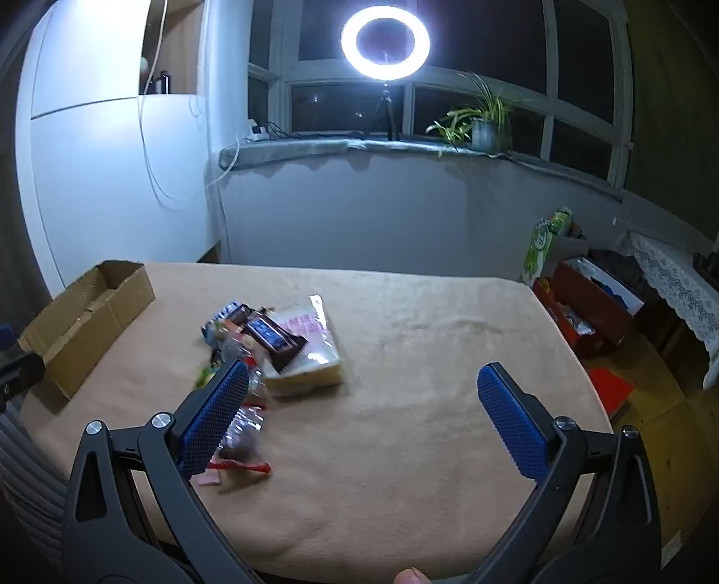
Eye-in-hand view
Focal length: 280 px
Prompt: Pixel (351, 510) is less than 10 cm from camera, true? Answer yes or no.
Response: no

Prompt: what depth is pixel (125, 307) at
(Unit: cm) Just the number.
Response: 30.8

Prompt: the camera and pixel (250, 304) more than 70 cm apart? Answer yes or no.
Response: no

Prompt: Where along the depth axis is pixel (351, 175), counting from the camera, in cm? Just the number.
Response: 78.0

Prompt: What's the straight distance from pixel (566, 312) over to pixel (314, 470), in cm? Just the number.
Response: 76.2

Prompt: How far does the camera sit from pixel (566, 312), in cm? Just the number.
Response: 62.5

